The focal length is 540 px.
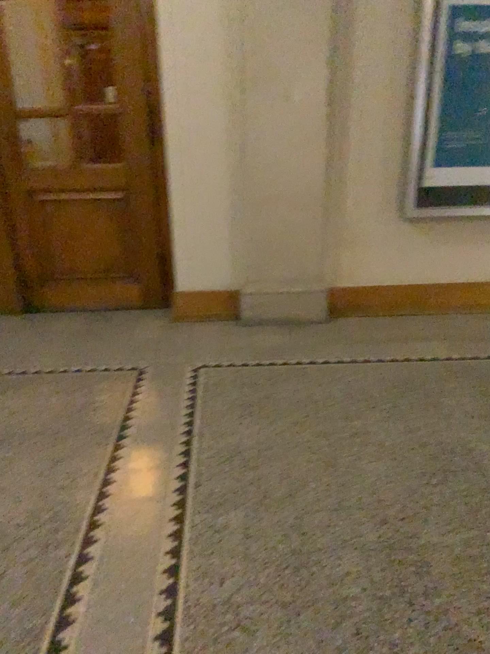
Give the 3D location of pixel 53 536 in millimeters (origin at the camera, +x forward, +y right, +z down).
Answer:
(1944, -686, 780)

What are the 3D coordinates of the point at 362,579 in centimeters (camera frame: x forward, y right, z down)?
(175, 38, 84)

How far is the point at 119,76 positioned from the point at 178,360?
1.86 m

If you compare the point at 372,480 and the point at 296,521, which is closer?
the point at 296,521

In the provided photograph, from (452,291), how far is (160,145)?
2264 millimetres

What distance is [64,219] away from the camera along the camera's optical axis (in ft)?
12.7

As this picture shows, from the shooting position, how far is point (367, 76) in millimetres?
3371

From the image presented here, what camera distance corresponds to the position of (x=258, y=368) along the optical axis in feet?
10.4

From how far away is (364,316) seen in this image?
12.7 ft

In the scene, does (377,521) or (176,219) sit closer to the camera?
(377,521)

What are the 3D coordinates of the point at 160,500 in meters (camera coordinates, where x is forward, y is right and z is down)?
(2.12, -0.33, 0.71)

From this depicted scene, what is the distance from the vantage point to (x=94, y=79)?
11.6 ft

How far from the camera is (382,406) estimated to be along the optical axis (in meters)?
2.74

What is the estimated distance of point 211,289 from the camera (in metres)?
3.81

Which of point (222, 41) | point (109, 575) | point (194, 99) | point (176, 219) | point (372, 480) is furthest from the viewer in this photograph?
point (176, 219)

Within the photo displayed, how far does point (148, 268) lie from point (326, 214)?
133cm

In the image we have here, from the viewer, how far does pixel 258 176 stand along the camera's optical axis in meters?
3.50

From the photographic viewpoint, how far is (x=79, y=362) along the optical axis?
10.8ft

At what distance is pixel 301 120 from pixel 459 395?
6.28ft

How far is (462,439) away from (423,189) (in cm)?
184

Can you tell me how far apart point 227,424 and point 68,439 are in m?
0.74

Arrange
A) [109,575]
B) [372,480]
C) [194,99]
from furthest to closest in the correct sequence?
[194,99] > [372,480] > [109,575]
